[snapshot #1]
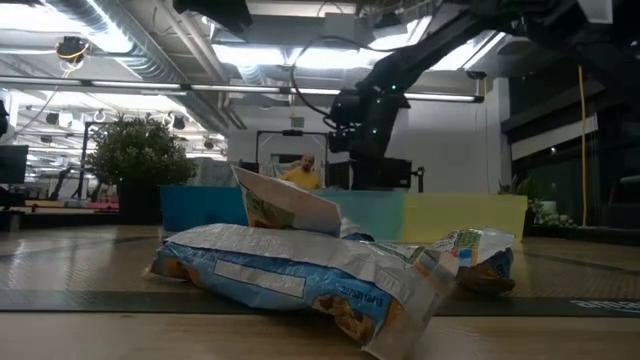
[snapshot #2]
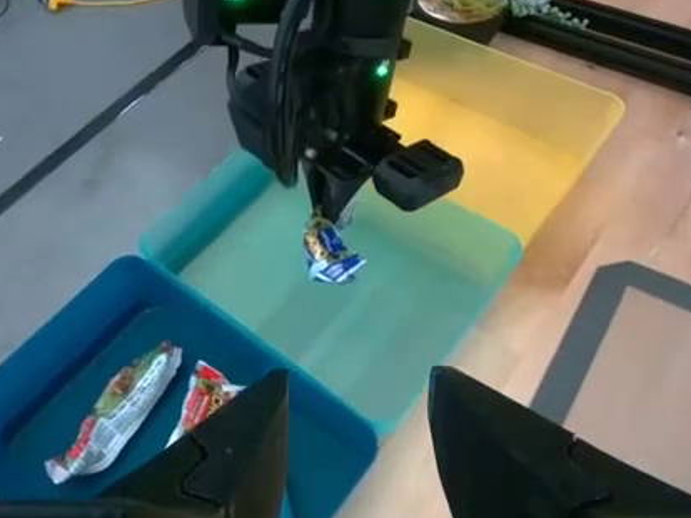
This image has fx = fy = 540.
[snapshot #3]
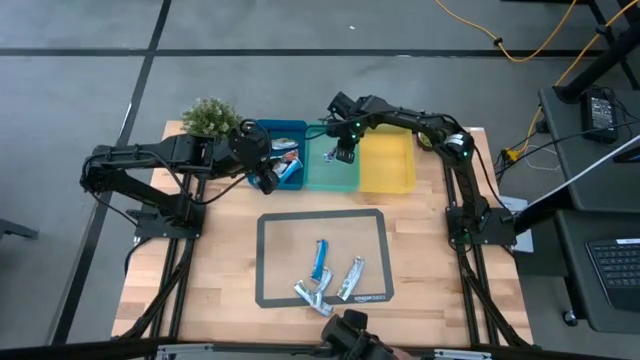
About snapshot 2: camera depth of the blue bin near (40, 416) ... 43.5 centimetres.
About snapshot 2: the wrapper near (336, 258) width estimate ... 3.5 centimetres.
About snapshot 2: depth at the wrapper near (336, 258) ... 43.4 centimetres.
